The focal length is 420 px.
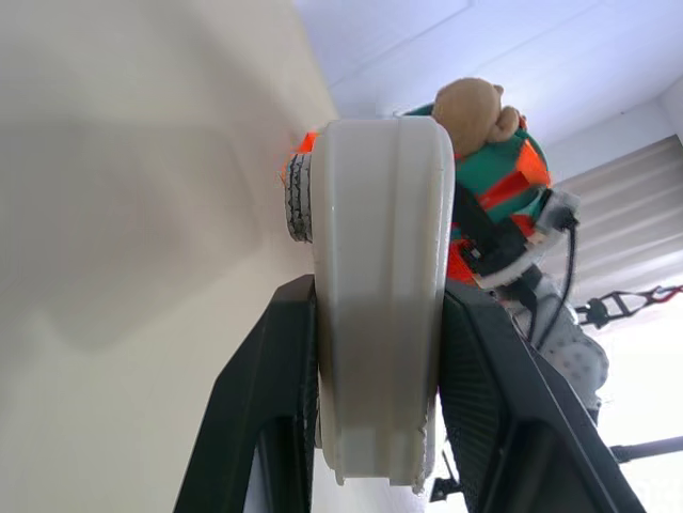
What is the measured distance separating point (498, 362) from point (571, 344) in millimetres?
347

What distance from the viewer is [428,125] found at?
7.6 cm

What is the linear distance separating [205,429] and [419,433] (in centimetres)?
4.6

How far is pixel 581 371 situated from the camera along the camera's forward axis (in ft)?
1.17

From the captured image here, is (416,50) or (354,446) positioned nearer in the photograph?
(354,446)

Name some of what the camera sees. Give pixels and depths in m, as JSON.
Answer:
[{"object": "box", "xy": [378, 268], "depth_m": 0.076}]

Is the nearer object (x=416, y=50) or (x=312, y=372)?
(x=312, y=372)

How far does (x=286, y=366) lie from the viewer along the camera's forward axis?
6.4 cm

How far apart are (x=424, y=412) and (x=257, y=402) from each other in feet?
0.13

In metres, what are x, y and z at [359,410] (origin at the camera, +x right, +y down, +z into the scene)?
(0.004, 0.031, 0.086)

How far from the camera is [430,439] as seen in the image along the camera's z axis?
0.289ft

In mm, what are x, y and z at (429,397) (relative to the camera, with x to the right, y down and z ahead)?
(17, 28, 83)

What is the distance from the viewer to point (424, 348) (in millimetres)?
79

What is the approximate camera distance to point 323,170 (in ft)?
0.25

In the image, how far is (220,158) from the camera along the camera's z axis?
250 mm

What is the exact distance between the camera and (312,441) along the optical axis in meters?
0.07
